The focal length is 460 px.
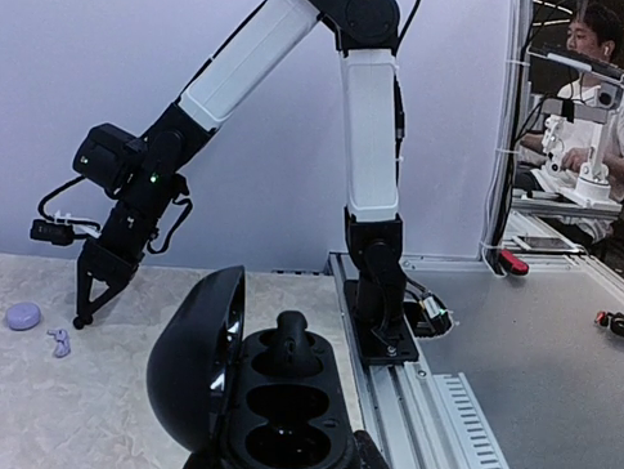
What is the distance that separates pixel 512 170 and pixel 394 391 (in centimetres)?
46.9

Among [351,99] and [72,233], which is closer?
[351,99]

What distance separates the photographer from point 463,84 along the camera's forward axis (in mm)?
703

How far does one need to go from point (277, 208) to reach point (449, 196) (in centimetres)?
29.9

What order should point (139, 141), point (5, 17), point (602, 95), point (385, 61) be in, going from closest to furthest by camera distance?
point (385, 61), point (139, 141), point (5, 17), point (602, 95)

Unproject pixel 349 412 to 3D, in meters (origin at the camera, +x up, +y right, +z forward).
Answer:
(-0.176, 0.039, 0.428)

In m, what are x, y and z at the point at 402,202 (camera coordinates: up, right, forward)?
(0.053, 0.154, 0.768)

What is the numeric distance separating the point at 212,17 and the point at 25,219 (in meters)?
0.507

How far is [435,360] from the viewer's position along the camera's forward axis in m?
0.515

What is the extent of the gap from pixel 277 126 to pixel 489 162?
0.373 meters

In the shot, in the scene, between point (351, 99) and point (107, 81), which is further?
point (107, 81)

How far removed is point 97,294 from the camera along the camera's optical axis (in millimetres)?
556

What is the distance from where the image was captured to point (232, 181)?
2.389 feet

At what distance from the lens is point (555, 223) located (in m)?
1.174

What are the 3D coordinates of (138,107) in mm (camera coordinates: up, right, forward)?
(207, -281, 685)

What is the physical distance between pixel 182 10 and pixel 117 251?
40.0cm

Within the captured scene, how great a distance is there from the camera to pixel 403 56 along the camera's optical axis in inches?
26.84

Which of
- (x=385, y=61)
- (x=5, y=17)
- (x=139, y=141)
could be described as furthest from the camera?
(x=5, y=17)

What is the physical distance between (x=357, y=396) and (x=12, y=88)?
74.2 cm

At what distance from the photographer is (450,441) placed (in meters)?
0.391

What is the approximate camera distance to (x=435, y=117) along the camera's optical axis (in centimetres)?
72.0

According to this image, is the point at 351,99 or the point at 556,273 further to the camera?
the point at 556,273

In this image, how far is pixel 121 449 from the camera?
34.8 cm
